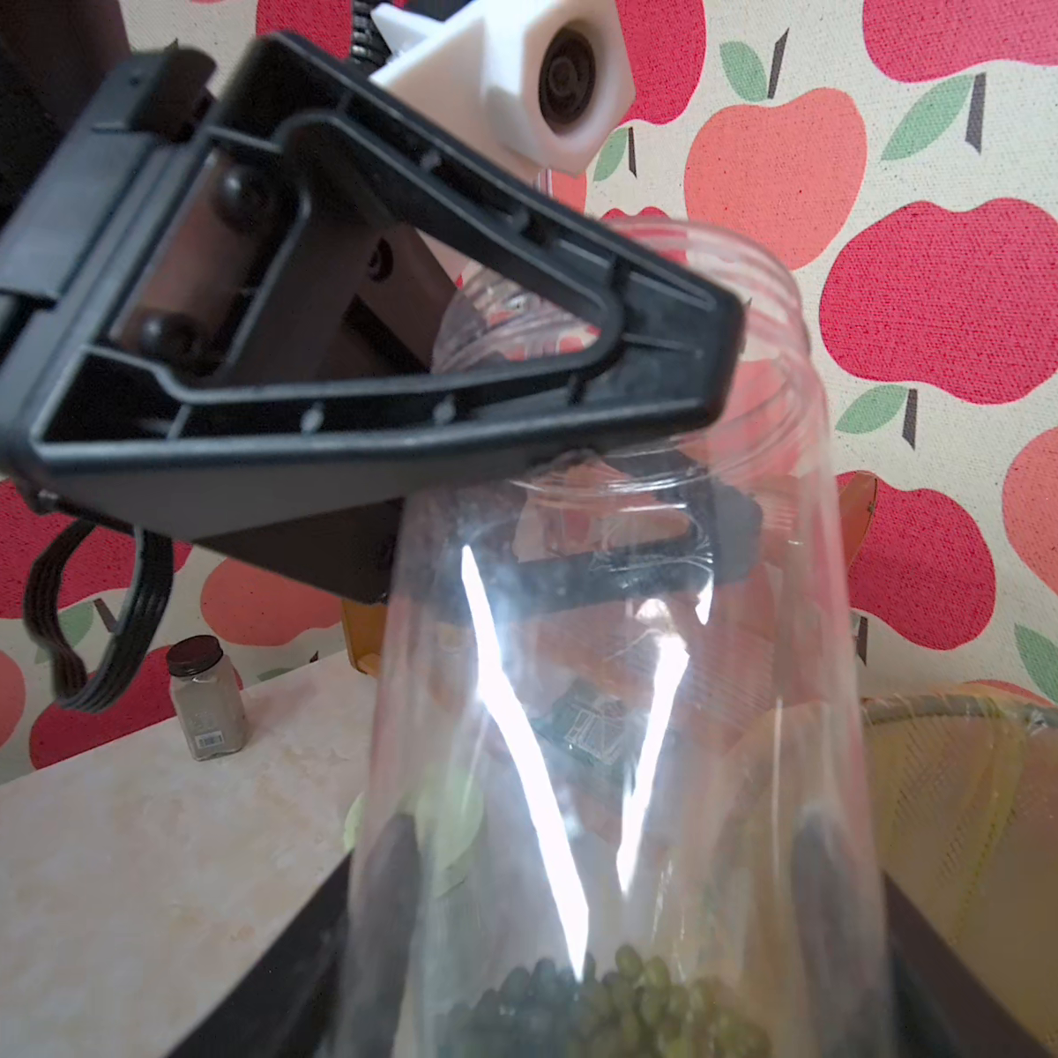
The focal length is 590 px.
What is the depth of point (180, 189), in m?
0.070
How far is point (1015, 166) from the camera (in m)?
0.407
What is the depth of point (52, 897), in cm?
45.9
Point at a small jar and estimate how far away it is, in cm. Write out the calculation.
Pixel: (203, 674)
Endpoints: (192, 636), (222, 754)
Span in the image = sqrt((222 - 192)**2 + (754 - 636)**2) = 122 px
True span ~ 11.2 cm
Depth = focal length * true span / span in the image = 590 * 11.2 / 122 = 54.2 cm
